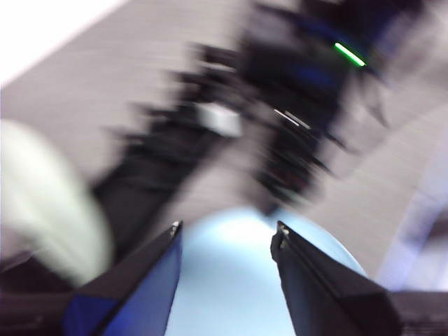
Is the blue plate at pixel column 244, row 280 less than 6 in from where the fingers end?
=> No
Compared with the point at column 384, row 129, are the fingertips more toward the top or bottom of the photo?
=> Bottom
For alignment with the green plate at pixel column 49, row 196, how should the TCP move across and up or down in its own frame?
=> Left 19 cm, down 7 cm
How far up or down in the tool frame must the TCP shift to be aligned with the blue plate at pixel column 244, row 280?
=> Down 16 cm
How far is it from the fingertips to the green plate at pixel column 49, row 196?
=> Approximately 28 cm
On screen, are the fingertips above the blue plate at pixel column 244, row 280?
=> Yes
